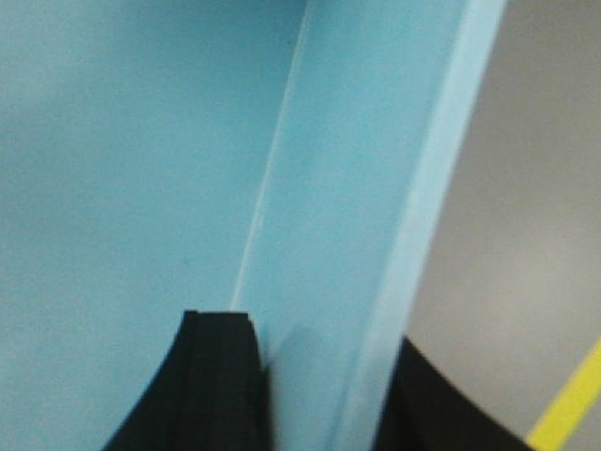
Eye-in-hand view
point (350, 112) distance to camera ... 4.4 inches
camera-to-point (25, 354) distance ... 7.4 inches
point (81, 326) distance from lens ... 7.4 inches
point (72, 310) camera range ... 7.3 inches
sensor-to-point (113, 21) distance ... 6.7 inches
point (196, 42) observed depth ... 6.8 inches
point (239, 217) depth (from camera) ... 7.3 inches
